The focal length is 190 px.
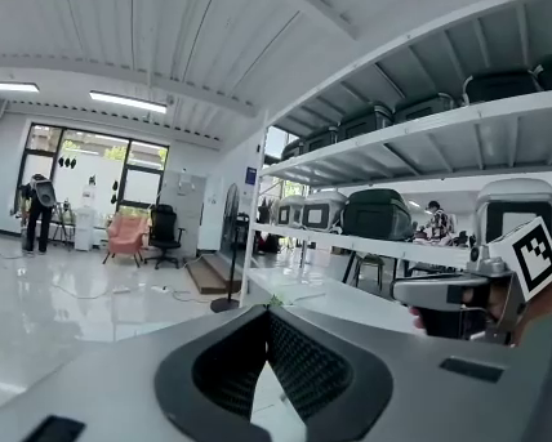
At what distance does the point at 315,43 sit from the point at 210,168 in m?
3.370

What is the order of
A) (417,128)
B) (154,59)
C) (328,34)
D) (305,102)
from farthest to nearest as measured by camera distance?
1. (154,59)
2. (328,34)
3. (305,102)
4. (417,128)

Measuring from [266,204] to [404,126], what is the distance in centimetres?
433.8

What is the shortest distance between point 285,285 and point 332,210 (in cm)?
59.1

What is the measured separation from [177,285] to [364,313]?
2.466m

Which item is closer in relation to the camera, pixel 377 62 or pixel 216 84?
pixel 377 62

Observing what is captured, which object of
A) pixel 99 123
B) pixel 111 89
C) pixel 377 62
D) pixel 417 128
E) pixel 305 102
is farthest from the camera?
pixel 99 123

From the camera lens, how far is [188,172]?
3.959 meters

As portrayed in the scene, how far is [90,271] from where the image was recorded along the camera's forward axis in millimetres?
2134

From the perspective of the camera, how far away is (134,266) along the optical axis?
9.230 ft

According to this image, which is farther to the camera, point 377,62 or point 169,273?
point 169,273

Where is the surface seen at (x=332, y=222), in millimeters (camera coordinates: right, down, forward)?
(313, 9, 1070)

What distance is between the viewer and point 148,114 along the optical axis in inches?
120.45

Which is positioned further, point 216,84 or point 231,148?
point 231,148

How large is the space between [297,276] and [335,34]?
2.163 metres

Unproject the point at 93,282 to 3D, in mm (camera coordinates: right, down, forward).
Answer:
(-2326, 844, 1874)

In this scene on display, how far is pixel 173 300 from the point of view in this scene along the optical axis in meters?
2.074

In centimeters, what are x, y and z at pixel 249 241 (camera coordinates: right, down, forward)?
(-21.3, 16.9, 156.1)

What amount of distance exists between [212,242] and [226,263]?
920mm

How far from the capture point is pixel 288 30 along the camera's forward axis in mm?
1399

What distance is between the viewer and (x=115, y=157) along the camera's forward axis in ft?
10.746

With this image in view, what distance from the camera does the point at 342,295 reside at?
47.24 inches

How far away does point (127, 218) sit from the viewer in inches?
120.05
